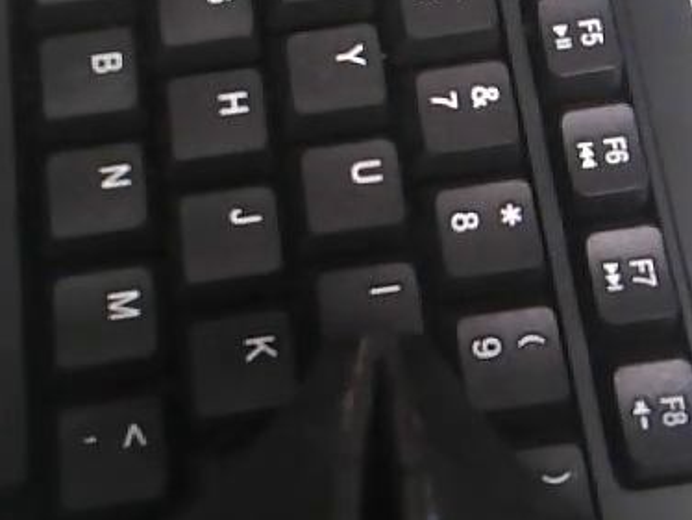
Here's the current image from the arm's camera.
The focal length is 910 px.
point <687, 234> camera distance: 0.133 m
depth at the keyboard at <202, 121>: 0.137 m
